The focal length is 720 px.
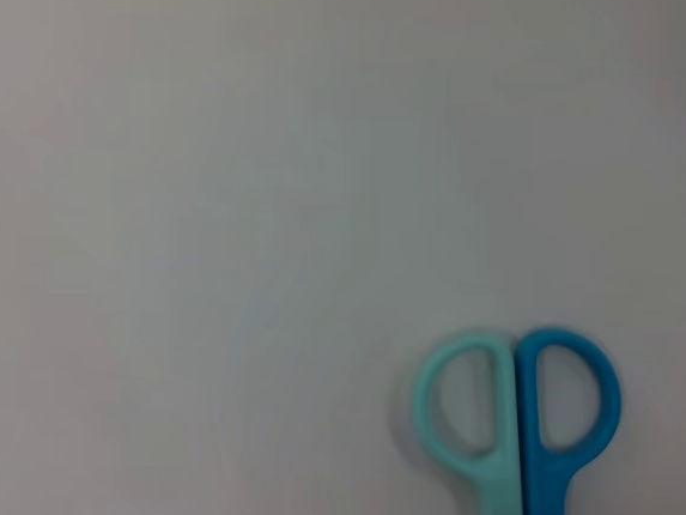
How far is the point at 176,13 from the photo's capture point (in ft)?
0.585

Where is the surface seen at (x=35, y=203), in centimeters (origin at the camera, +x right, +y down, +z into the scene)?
(-7.3, -1.3, 17.3)

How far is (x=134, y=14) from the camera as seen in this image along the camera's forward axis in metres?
0.178

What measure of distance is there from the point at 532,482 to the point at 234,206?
98 millimetres

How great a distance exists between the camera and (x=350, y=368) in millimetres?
178

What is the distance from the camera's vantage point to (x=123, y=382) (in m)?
0.173

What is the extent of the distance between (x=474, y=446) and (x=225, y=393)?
0.205 feet

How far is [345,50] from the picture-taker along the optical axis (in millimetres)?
182

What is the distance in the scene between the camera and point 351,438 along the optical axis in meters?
0.177

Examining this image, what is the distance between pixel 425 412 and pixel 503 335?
0.028m

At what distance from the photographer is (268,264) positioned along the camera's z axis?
17.7cm

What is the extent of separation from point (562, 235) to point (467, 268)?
26 mm

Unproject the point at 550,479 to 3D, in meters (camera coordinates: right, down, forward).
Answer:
(0.050, 0.054, 0.177)

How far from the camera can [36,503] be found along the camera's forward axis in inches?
6.67

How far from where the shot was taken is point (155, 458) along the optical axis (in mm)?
172

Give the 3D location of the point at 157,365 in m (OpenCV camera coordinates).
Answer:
(-0.044, 0.026, 0.174)

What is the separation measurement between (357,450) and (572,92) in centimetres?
10.6

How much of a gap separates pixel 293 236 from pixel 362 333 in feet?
0.096
